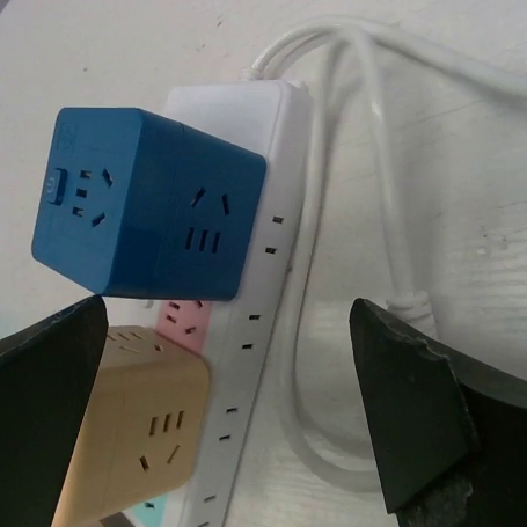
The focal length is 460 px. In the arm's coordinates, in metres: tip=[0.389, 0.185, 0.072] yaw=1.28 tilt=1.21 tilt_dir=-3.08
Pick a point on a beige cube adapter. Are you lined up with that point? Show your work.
Beige cube adapter: pixel (139, 432)
Going straight down, the gripper lands at: (322, 317)
Offset right in the picture ≈ -0.036 m
Offset up in the picture ≈ -0.042 m
Picture right, in the arm's axes = (cos(yaw), sin(yaw)) = (cos(1.28), sin(1.28)) = (0.287, 0.958)
Picture up, in the arm's axes = (-sin(yaw), cos(yaw)) = (-0.958, 0.287)
Move = offset right × picture right + offset up × picture up = -0.036 × (0.287, 0.958) + (-0.042) × (-0.958, 0.287) = (0.030, -0.047) m
Goal = tip + move = (0.389, 0.185) + (0.030, -0.047) = (0.419, 0.138) m
Distance to move = √(0.030² + (-0.047)²) = 0.056 m
Lined up (within 0.02 m)? 0.056 ≥ 0.02, so no
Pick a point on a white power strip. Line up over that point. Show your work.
White power strip: pixel (263, 116)
Going straight down, the gripper lands at: (322, 317)
Offset right in the picture ≈ -0.004 m
Offset up in the picture ≈ 0.079 m
Picture right, in the arm's axes = (cos(yaw), sin(yaw)) = (cos(1.28), sin(1.28)) = (0.287, 0.958)
Picture up, in the arm's axes = (-sin(yaw), cos(yaw)) = (-0.958, 0.287)
Move = offset right × picture right + offset up × picture up = -0.004 × (0.287, 0.958) + 0.079 × (-0.958, 0.287) = (-0.077, 0.019) m
Goal = tip + move = (0.389, 0.185) + (-0.077, 0.019) = (0.312, 0.204) m
Distance to move = √((-0.077)² + 0.019²) = 0.079 m
Lined up before moving (within 0.02 m)? 0.079 ≥ 0.02, so no
